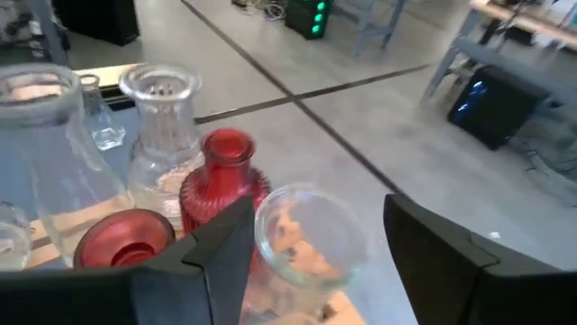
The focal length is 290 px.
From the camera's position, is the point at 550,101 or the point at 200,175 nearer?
the point at 200,175

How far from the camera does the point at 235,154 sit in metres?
0.163

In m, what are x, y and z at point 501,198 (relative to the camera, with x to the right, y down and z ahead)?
(1.368, 0.228, 1.866)

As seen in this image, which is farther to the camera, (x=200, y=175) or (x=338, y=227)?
(x=200, y=175)

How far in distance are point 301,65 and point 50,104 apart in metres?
2.764

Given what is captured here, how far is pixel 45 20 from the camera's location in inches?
57.71

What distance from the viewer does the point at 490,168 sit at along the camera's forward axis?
2081 millimetres

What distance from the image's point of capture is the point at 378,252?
4.571 feet

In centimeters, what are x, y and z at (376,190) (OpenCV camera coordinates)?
(51.8, 16.6, 172.2)

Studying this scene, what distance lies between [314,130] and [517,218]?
4.436 ft

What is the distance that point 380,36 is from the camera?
353.8cm

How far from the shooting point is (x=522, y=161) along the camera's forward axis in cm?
221.5

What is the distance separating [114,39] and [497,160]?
3.240 meters

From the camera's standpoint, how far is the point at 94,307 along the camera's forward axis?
0.036m

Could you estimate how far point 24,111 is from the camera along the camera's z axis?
0.141 m

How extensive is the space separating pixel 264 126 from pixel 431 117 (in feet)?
4.689

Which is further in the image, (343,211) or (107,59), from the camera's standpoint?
(107,59)
